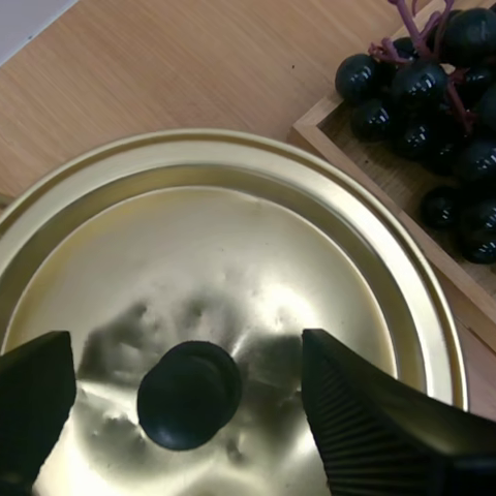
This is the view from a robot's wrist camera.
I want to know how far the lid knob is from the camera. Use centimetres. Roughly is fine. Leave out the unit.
10

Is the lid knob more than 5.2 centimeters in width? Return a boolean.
false

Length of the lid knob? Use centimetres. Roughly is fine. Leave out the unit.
3

